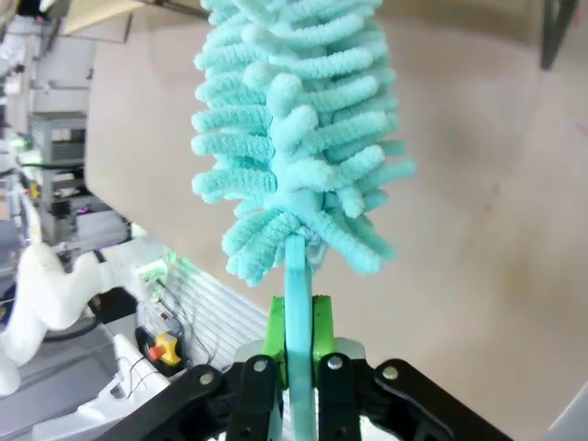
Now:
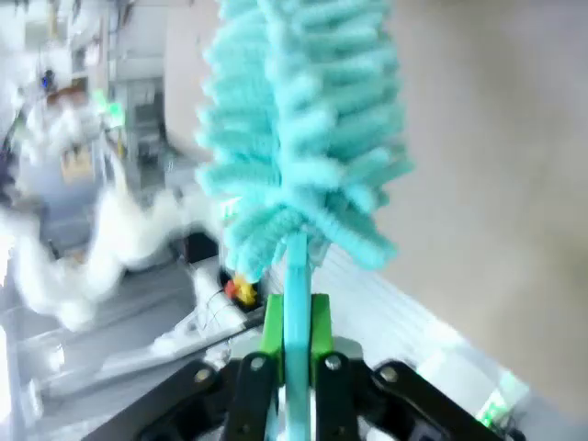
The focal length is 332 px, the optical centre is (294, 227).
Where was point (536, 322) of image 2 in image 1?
[475, 369]
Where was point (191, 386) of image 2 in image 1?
on the gripper
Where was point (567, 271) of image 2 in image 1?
[504, 323]
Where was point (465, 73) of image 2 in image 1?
[414, 141]
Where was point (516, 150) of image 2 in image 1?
[459, 216]
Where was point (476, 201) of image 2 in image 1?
[417, 263]
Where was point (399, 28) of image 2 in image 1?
hidden
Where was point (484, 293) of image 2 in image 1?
[423, 347]
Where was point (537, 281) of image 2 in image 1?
[475, 334]
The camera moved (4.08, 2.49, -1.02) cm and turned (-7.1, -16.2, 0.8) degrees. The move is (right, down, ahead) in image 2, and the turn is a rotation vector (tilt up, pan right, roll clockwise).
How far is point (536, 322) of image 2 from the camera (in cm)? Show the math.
In image 1: (475, 369)
Lens distortion: too large to triangulate
Depth by eye ~ 29.2 cm
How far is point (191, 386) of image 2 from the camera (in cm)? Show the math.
In image 1: it moves with the camera, so can't triangulate
Depth by eye ~ 8.9 cm
